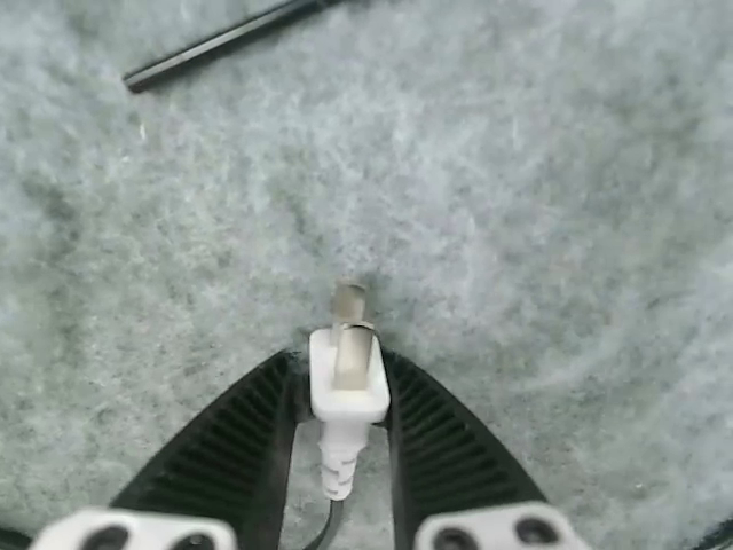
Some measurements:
Say the depth of the white two-prong plug at pixel (346, 391). Answer: 10.6cm
how far behind pixel (388, 403), depth-wise, is pixel (529, 390)? Answer: 2.0cm
How far away does pixel (503, 291) sit from the point where this was shot? Answer: 11.4cm
I'd like the distance from the camera to pixel (543, 484). Answer: 14.1cm
Depth estimate for pixel (518, 330), please. Answer: 11.9cm
Give me the direct distance from pixel (518, 330) to the white two-prong plug at pixel (346, 391). Answer: 4.2cm
Camera distance of pixel (284, 397)? Answer: 10.4cm
How far apart are pixel (284, 397) and pixel (529, 390) in real space, point to point? Answer: 6.0cm
